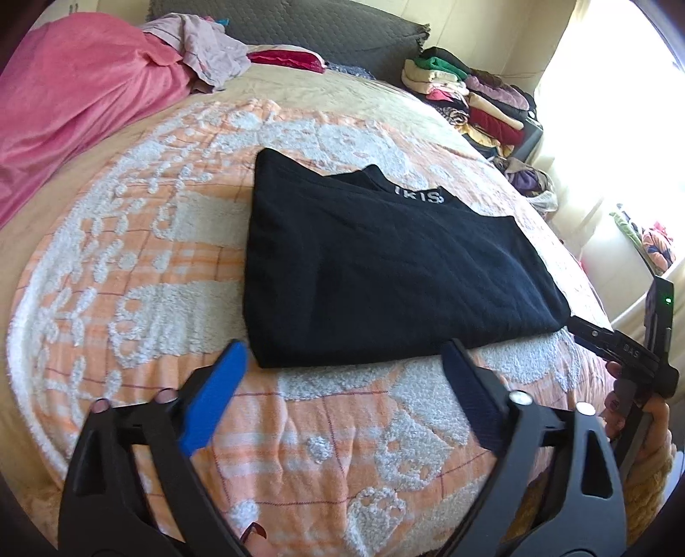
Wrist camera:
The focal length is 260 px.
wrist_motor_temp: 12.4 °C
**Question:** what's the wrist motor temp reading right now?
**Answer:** The wrist motor temp reads 12.4 °C.

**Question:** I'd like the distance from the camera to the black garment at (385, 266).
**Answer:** around 21.8 cm

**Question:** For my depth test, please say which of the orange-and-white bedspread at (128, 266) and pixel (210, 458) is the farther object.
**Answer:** the orange-and-white bedspread at (128, 266)

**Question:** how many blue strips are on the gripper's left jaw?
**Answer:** just one

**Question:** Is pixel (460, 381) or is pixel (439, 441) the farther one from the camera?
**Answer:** pixel (439, 441)

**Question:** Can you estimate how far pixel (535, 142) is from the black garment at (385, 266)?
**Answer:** around 209.3 cm

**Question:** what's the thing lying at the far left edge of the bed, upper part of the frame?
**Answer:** It's a shiny pink piece of fabric, bunched up on the bed.

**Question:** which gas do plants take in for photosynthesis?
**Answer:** carbon dioxide

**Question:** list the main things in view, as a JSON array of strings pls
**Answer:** ["bed", "patterned bedspread", "folded black garment", "pink fabric", "headboard", "stack of folded clothes", "curtain", "gripper jaws", "hand holding a black handle"]

